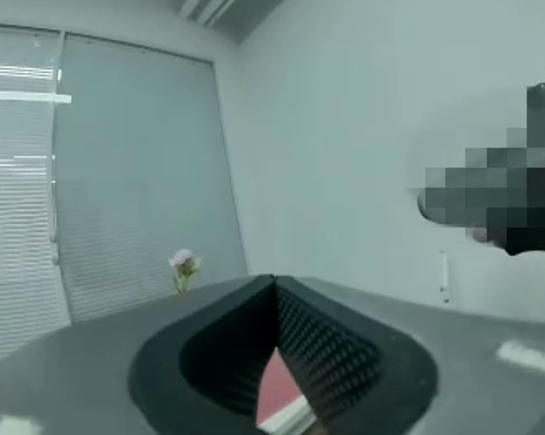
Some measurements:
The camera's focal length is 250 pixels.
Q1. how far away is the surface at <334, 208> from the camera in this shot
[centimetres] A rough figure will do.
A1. It's 145 cm away.

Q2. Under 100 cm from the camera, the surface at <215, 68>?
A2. no

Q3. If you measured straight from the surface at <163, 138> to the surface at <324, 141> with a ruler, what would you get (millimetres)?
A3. Just about 1039 mm.

